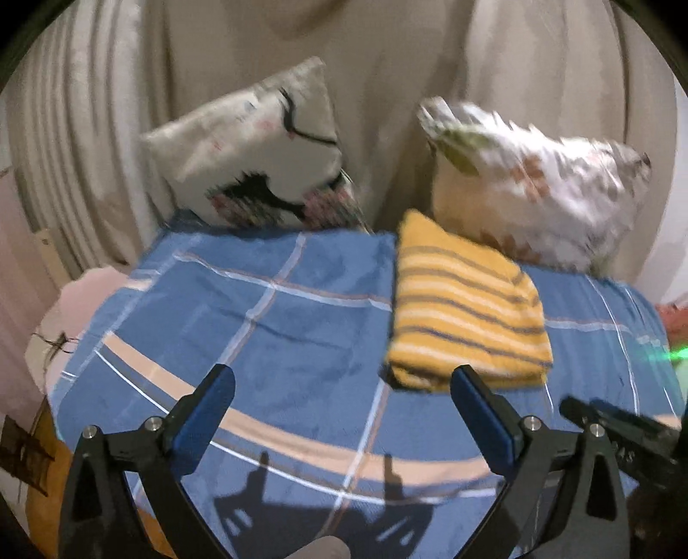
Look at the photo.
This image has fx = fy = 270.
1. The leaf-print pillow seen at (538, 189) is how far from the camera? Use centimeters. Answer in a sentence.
The leaf-print pillow seen at (538, 189) is at a depth of 31.1 centimeters.
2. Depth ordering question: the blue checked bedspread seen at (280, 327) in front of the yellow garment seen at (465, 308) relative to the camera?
no
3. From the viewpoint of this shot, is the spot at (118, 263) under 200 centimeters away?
yes
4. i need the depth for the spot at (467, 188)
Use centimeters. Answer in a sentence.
The depth of the spot at (467, 188) is 36.5 centimeters.
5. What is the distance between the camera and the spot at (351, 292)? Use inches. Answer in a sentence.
The spot at (351, 292) sits 14.0 inches from the camera.
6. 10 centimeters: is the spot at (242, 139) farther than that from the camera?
yes
